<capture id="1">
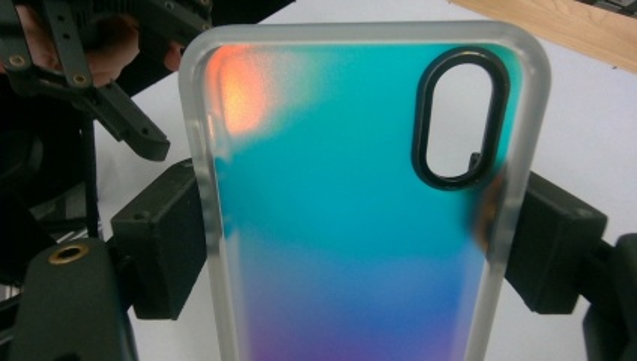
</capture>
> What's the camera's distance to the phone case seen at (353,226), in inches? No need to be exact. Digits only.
3
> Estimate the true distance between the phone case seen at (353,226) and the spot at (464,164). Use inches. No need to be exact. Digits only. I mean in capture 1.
9
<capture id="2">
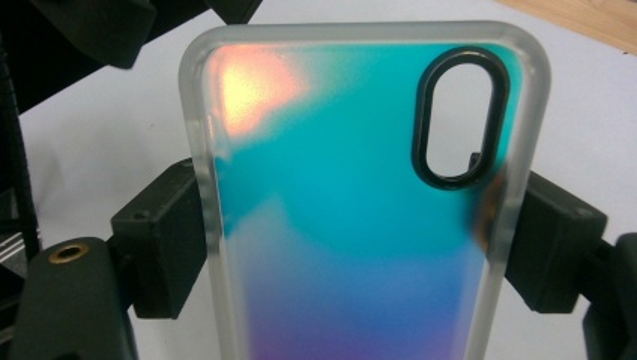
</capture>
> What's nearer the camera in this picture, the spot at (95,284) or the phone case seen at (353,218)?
spot at (95,284)
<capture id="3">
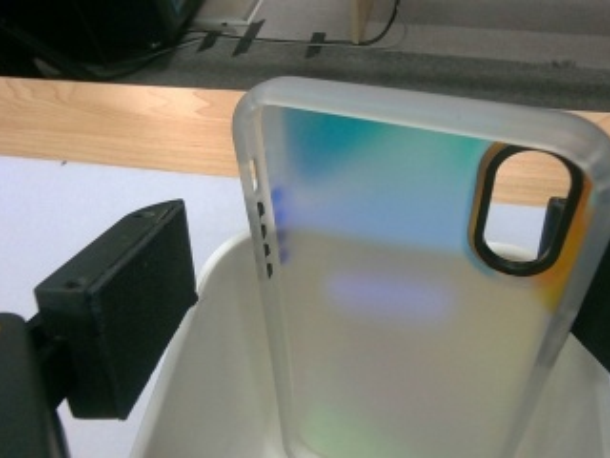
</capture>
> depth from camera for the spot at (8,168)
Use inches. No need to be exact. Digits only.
11
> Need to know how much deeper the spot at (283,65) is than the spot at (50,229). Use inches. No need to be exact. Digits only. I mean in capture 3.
49
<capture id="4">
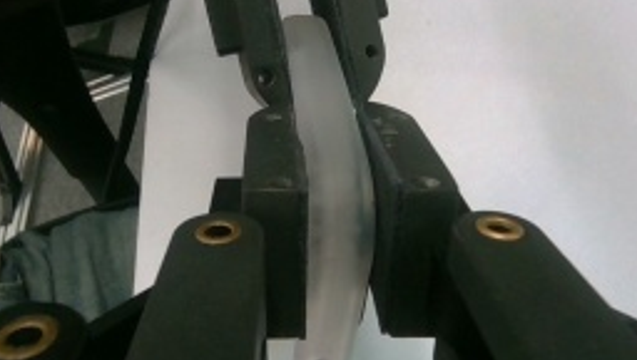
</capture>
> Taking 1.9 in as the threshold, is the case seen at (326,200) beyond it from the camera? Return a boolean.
True
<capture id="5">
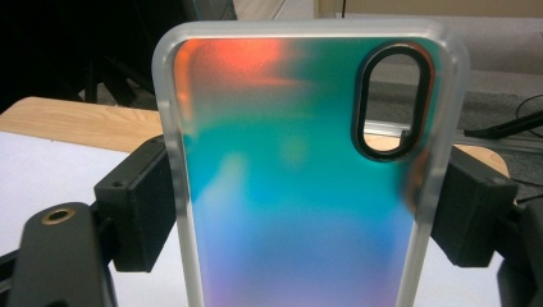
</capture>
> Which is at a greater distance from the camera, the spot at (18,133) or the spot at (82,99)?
spot at (82,99)
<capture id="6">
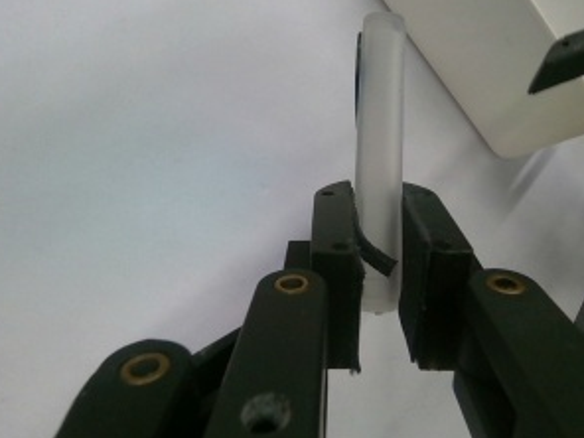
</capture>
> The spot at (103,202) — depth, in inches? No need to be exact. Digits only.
8
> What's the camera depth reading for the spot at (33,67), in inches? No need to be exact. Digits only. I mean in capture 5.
47
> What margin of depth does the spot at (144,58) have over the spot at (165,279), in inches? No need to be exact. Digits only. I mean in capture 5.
45
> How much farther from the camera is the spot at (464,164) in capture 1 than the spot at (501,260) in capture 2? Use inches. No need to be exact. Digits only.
8
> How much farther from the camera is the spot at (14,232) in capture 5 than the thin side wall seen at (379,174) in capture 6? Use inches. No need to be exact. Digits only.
9
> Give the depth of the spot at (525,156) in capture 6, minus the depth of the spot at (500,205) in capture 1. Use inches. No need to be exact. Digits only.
11
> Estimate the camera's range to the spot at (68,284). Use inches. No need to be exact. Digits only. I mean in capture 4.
13
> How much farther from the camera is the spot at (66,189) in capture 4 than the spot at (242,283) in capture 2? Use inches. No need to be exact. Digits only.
47
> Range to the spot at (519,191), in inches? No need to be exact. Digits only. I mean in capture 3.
10
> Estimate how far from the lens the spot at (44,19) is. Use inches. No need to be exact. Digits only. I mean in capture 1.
6
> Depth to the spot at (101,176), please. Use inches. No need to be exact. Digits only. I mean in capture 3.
11
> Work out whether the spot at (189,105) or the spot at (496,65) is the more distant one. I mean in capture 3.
spot at (496,65)
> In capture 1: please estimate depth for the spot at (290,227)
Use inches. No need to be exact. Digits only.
3
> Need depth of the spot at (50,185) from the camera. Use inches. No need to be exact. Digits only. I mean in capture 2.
13
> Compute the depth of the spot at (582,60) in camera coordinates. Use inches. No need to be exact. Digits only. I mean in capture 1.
12
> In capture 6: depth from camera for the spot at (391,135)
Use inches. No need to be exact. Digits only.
4
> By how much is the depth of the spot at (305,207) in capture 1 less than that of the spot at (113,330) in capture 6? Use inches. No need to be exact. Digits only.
5
